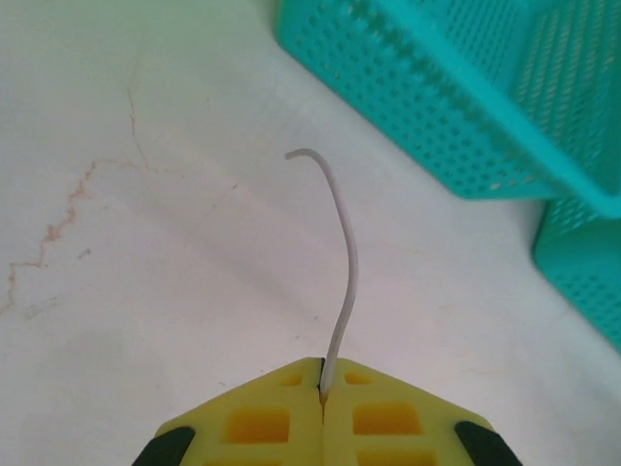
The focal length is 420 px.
Q: What's the camera depth reading for the teal basket at (477, 87)? Answer in a sentence.
A: It's roughly 0.197 metres from the lens.
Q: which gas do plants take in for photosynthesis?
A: Carbon dioxide
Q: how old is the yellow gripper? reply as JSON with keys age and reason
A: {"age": null, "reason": "can't tell age from a photo"}
Q: Quick one: depth of the surface at (481, 9)? Answer in a sentence.
A: I'd say 0.397 metres.
Q: Calculate the distance from the teal basket at (477, 87) to the surface at (215, 311). Tell me briefly.
A: About 0.172 metres, straight-line.
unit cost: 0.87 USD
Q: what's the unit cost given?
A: The unit cost is 0.87 USD.
Q: Note to self: check how much farther the surface at (215, 311) is from the camera than the surface at (76, 369). Answer in a sentence.
A: That's about 0.033 metres.
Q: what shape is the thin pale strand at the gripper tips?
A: Curved, hooked at the end
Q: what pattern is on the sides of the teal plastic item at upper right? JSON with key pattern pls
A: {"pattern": "rows of small holes"}
